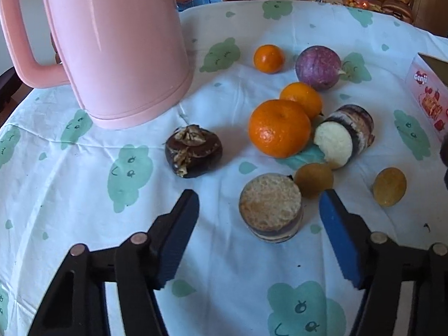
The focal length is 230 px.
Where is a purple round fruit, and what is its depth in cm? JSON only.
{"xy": [317, 63], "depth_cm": 21.4}
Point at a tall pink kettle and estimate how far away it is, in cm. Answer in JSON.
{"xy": [105, 40], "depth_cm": 14.8}
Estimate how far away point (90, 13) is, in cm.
12.6
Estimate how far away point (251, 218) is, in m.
0.114
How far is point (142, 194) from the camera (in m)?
0.151
